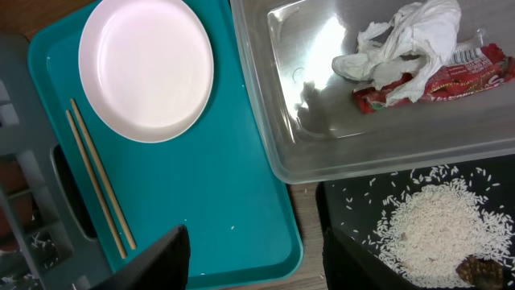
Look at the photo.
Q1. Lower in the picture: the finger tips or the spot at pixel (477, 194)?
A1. the finger tips

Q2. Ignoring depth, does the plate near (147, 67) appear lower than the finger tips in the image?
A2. no

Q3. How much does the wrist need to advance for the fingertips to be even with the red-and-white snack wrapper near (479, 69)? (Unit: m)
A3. about 0.173 m

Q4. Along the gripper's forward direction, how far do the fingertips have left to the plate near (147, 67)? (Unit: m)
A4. about 0.272 m

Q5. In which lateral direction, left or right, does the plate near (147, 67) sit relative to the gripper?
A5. left

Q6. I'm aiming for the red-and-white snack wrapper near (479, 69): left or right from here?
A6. right

